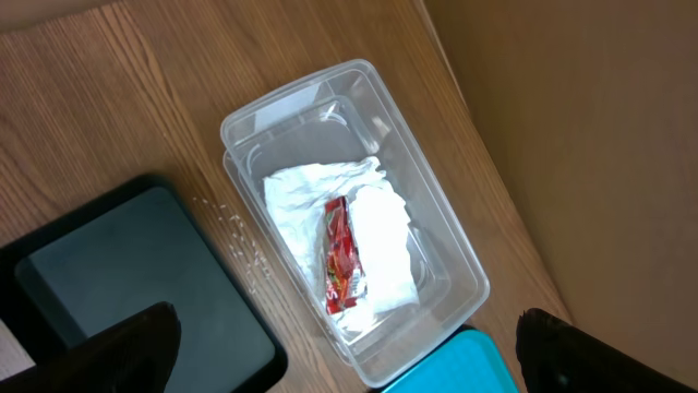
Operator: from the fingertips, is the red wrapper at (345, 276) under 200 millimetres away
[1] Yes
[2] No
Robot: 2
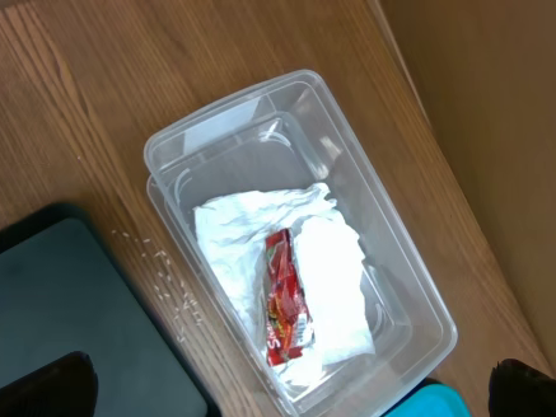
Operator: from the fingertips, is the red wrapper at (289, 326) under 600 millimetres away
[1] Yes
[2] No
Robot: 1
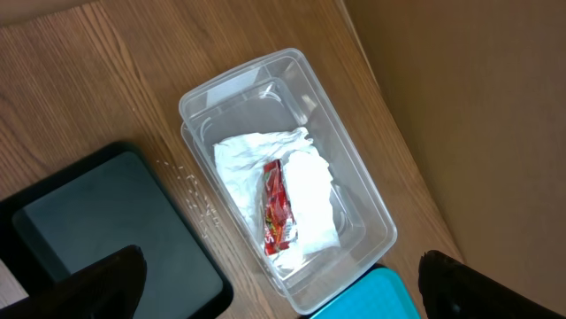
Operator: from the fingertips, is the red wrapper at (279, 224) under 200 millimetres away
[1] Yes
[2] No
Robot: 2
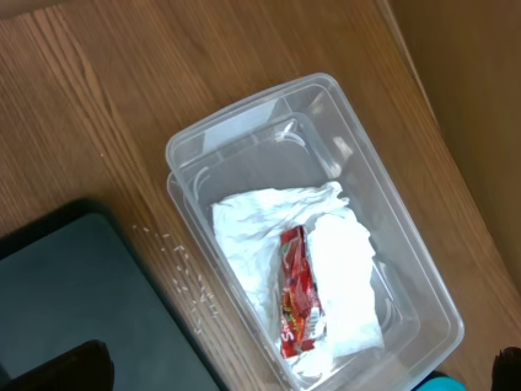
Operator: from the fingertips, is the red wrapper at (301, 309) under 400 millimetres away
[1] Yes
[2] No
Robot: 1
